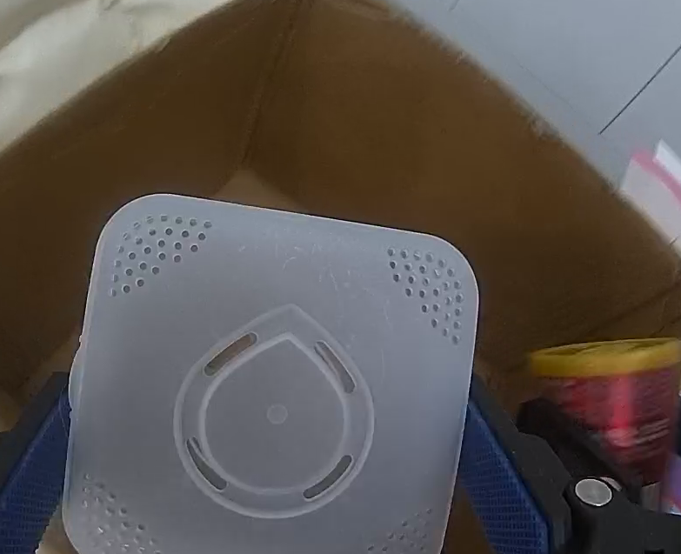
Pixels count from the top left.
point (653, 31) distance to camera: 0.90 m.
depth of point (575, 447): 0.14 m.
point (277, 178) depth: 0.43 m.
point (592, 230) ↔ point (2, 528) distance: 0.31 m.
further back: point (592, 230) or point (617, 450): Point (592, 230).
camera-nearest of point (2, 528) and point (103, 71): Point (2, 528).
